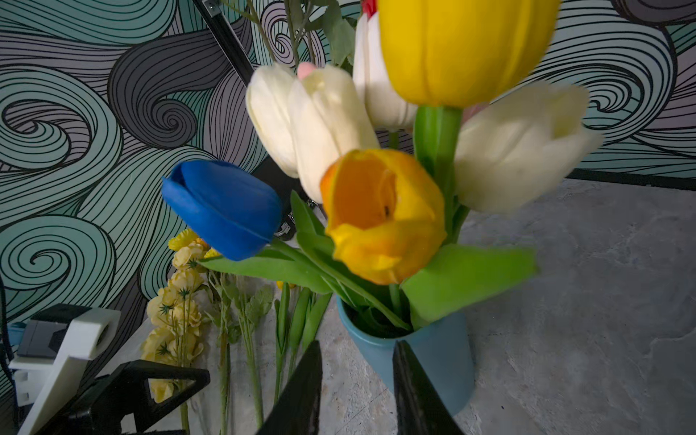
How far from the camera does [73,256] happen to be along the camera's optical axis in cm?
44.4

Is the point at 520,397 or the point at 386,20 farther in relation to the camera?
the point at 520,397

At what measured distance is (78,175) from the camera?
43.1 cm

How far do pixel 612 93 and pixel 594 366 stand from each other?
33.5 cm

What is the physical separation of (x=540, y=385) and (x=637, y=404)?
0.075 m

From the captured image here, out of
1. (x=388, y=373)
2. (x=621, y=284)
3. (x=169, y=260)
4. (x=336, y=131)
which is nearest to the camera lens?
(x=336, y=131)

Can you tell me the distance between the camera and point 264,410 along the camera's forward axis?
13.23 inches

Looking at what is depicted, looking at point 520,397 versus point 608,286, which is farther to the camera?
point 608,286

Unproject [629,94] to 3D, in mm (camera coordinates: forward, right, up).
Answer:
(331, 375, 153)

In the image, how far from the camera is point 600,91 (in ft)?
1.130

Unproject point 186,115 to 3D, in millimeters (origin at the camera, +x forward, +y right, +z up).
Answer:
(545, -374, 208)

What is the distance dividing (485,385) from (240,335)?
0.376 metres

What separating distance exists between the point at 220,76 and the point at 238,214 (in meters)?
0.646

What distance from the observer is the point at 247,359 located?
377mm

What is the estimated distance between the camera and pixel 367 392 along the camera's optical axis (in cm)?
30.9

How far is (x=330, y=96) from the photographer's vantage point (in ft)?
0.245

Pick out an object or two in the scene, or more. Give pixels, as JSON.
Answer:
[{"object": "blue vase", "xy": [432, 361]}]

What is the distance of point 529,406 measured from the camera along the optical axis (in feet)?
0.833
